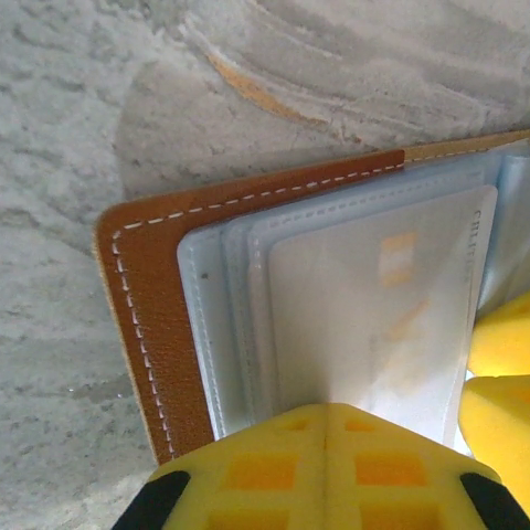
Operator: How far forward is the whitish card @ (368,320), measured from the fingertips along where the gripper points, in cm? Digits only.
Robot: 0.8
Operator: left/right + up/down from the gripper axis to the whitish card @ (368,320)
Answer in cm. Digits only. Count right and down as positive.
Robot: (0.9, -2.2)
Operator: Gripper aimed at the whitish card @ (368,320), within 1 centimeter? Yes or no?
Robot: no
